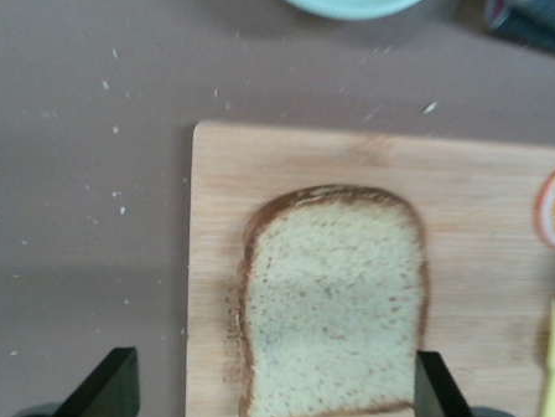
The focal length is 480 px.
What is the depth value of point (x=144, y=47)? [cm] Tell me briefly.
Point (x=144, y=47) is at a depth of 25.1 cm.
